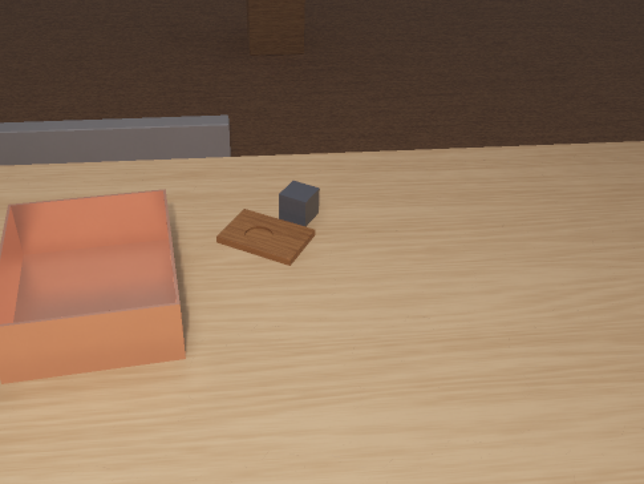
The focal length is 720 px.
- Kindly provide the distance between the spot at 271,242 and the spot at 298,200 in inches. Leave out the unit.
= 2.5
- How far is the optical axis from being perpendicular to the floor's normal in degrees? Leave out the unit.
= 36
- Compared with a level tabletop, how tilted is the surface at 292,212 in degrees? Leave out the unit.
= 90
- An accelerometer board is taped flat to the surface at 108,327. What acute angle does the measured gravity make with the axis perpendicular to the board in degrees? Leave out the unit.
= 90
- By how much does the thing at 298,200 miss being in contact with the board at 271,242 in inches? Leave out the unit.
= 0.3
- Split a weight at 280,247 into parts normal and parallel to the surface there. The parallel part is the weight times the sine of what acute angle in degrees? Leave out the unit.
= 1
